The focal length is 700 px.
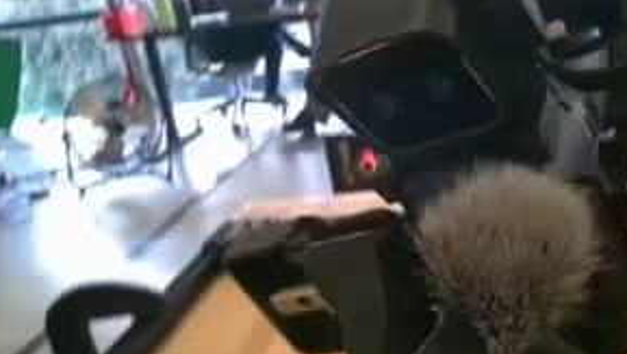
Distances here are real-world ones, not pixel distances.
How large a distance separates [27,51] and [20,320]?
2139mm

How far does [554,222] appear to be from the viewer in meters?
0.10

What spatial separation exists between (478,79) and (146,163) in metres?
4.18

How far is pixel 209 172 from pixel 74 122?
898 millimetres

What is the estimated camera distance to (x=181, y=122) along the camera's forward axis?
4.26m

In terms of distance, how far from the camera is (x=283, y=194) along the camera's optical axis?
3.46m

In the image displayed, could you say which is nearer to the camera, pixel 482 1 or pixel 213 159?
pixel 482 1

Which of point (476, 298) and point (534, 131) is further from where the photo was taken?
point (534, 131)

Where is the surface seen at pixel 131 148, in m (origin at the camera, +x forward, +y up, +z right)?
(4.274, 0.154, -1.018)

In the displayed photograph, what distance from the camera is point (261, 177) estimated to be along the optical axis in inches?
148.87

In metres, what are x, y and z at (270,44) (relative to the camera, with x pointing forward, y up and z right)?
(4.059, 0.731, -0.220)

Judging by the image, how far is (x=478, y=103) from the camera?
0.613ft

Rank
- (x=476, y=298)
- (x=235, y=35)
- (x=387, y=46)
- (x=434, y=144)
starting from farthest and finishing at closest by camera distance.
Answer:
1. (x=235, y=35)
2. (x=434, y=144)
3. (x=387, y=46)
4. (x=476, y=298)

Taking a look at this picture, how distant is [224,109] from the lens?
422.1 cm

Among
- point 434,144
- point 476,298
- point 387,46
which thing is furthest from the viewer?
point 434,144

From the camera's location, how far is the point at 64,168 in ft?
13.90

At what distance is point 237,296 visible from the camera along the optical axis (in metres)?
0.62

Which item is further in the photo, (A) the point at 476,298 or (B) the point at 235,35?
(B) the point at 235,35

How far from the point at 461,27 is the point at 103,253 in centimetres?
320.2

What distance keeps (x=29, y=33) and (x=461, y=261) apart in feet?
15.16

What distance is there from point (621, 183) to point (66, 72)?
14.610 feet

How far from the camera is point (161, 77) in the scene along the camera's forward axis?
4226 mm

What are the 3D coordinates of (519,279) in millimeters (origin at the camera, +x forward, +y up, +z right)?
(93, -14, 28)
